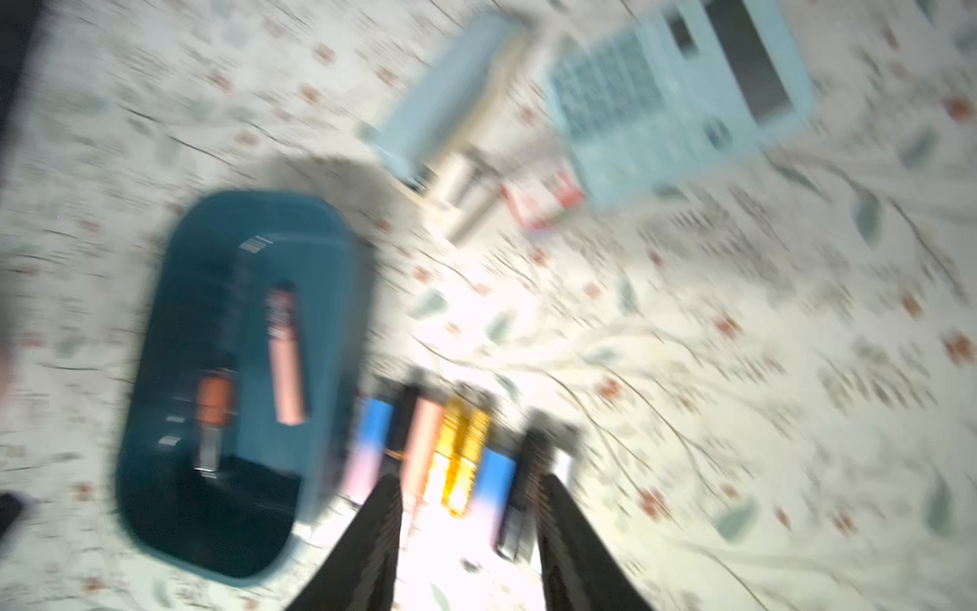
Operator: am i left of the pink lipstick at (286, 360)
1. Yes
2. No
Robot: 2
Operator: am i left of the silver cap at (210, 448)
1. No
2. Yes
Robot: 1
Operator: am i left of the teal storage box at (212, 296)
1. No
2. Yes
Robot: 1
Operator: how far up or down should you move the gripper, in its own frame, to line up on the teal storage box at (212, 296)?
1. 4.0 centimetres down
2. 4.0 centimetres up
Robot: 1
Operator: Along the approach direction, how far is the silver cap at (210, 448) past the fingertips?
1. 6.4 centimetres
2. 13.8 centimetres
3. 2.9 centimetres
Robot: 2
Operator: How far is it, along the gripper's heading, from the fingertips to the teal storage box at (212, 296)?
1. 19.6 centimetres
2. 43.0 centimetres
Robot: 1
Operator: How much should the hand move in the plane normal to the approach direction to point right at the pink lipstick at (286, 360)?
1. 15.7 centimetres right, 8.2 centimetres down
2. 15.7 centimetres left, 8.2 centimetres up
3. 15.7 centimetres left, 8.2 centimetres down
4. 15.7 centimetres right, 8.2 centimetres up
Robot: 3
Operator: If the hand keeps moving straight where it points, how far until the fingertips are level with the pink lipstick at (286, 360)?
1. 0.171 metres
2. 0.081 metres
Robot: 1
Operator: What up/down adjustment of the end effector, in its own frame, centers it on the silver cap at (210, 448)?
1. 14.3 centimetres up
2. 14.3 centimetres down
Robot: 2
